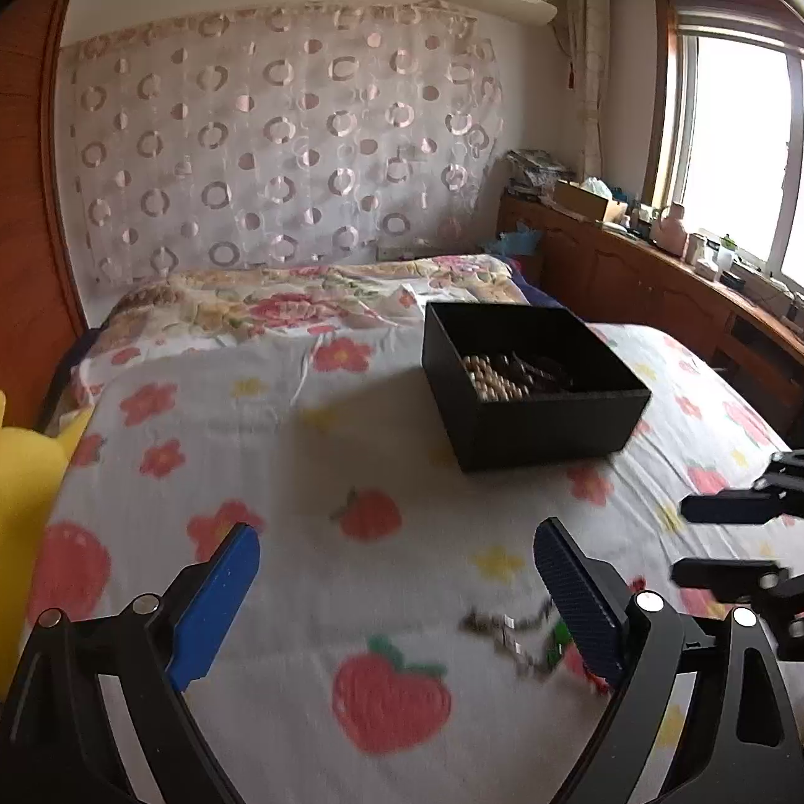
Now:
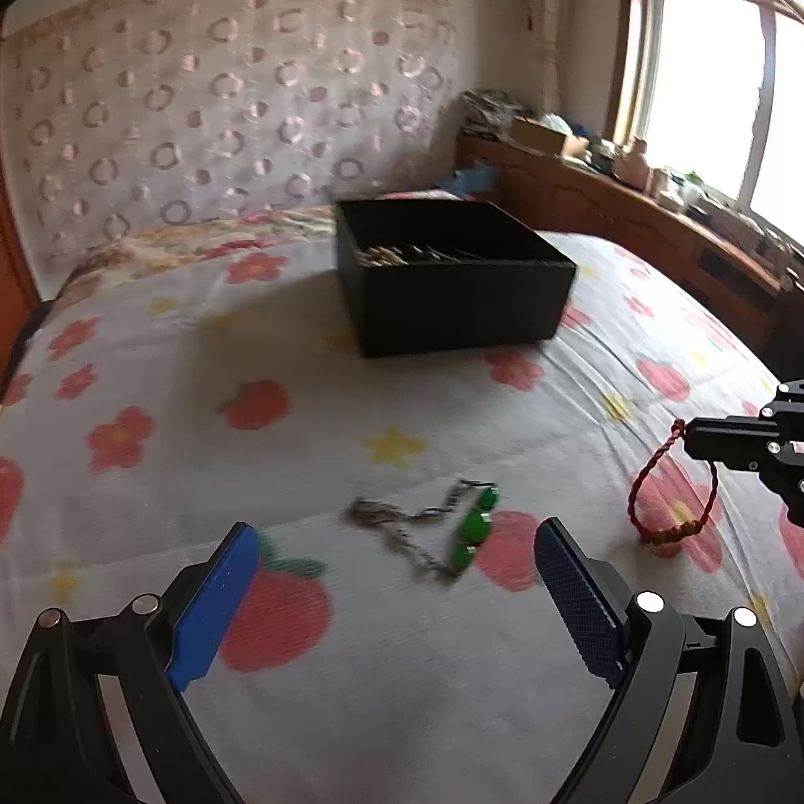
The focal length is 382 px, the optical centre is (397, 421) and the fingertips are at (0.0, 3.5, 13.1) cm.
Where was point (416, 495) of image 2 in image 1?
[518, 606]
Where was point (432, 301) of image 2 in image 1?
[532, 430]
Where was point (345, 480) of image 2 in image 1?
[459, 594]
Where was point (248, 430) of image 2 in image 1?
[364, 541]
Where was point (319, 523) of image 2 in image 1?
[440, 632]
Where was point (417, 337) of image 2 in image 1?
[513, 456]
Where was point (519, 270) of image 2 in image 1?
[606, 402]
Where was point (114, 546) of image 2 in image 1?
[236, 645]
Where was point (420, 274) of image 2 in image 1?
[528, 408]
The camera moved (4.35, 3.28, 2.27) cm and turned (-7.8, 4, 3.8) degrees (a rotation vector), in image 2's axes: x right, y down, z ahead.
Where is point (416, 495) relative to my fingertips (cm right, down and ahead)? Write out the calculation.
In image 1: (518, 606)
Lens distortion: too large to triangulate
Depth by eye ~ 15.3 cm
Right of the camera = (x - centre x) * depth / focal length = (416 - 397) * 15.3 / 382 = 0.8 cm
Down from the camera = (y - centre y) * depth / focal length = (495 - 421) * 15.3 / 382 = 3.0 cm
From the fingertips = (right, down, depth) - fingertips = (0.8, 3.0, 15.3) - (0.0, 3.5, 13.1) = (0.8, -0.5, 2.2) cm
If I closed now, would that point be between the fingertips? no
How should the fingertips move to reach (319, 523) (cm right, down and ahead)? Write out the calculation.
In image 1: (440, 632)
Lens distortion: too large to triangulate
Depth by eye ~ 14.2 cm
Right of the camera ~ -3.0 cm
Down from the camera ~ 4.0 cm
From the fingertips = (right, down, depth) - fingertips = (-3.0, 4.0, 14.2) - (0.0, 3.5, 13.1) = (-3.0, 0.5, 1.1) cm
If I closed now, would that point be between the fingertips? maybe
